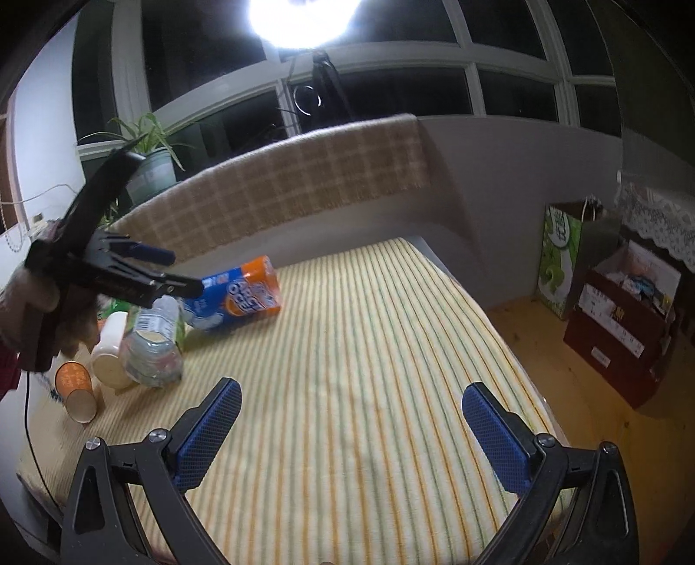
Which is nearest the camera out of the point at (416,512) and the point at (402,420)? Return JSON.
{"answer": "point at (416,512)"}
Which is nearest the camera out of the point at (204,373) and the point at (227,402)? Return JSON.
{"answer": "point at (227,402)"}
Which is nearest the camera out of the point at (216,482) and the point at (310,229)? Return JSON.
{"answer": "point at (216,482)"}
depth of the point at (374,455)
Report lengths in inches. Return JSON.
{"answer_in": 6.0}
Using depth, how far is the point at (216,482) from the point at (416,512)? Report lengths in inches. Return JSON.
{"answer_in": 5.6}
Tell me how far it is between the point at (227,402) and the point at (374,455). Report lengths in inches. Return JSON.
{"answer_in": 4.2}
In three-dimensional space, how far apart are the point at (204,373) and the point at (402,420)? Report lengths in inches. Return JSON.
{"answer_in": 8.2}
